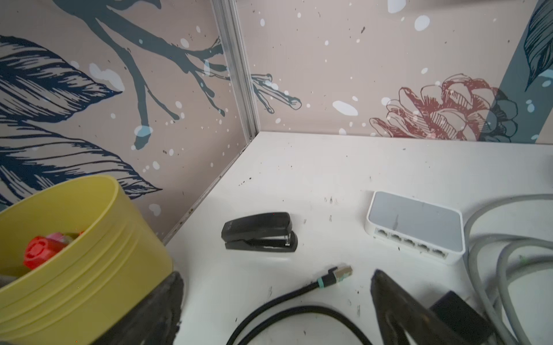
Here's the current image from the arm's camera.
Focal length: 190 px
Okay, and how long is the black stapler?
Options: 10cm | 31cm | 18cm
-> 10cm
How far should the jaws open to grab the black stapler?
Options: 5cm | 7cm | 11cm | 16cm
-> 5cm
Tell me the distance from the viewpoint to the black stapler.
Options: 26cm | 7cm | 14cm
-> 26cm
